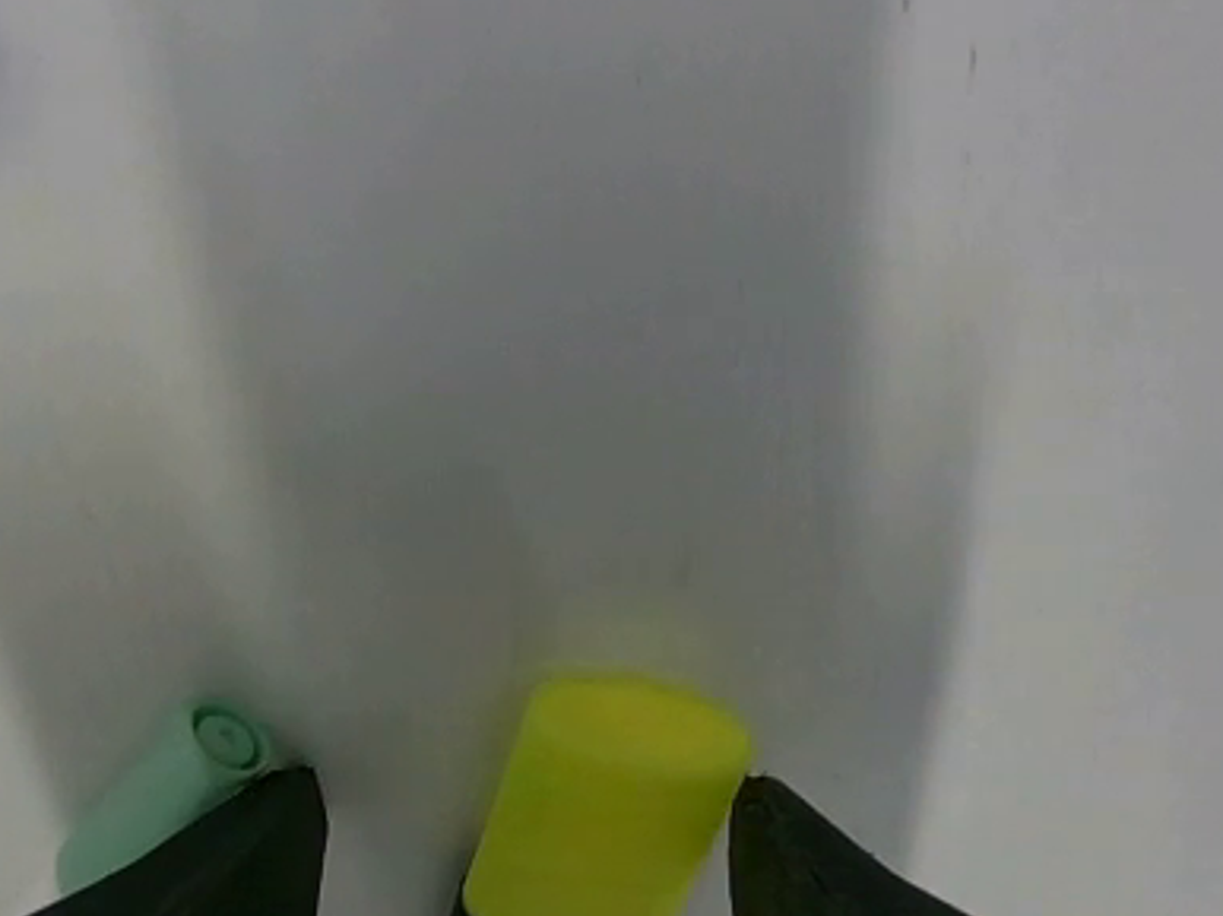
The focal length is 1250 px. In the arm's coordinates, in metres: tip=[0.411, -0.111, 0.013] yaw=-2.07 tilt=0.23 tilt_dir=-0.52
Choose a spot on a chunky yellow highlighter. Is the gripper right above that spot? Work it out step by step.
Chunky yellow highlighter: at (628, 765)
Where the gripper would land: (516, 802)
Offset right in the image ~ 0.013 m
Offset up in the image ~ 0.012 m
Image right, in the arm's axes = (cos(yaw), sin(yaw)) = (cos(-2.07), sin(-2.07)) = (-0.479, -0.878)
Image up, in the arm's axes = (-sin(yaw), cos(yaw)) = (0.878, -0.479)
Move = offset right * image right + offset up * image up = 0.013 * (-0.479, -0.878) + 0.012 * (0.878, -0.479) = (0.004, -0.017) m
New position = tip + move = (0.411, -0.111) + (0.004, -0.017) = (0.415, -0.128) m
Length of the move = sqrt(0.004**2 + (-0.017)**2) = 0.017 m
Lined up (within 0.02 m)? 0.017 < 0.02, so yes
